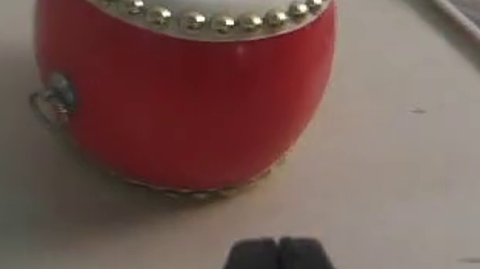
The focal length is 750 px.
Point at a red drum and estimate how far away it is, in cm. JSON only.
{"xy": [185, 0], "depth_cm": 28.7}
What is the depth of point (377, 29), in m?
0.498
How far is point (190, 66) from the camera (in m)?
0.290
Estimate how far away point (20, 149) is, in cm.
35.6
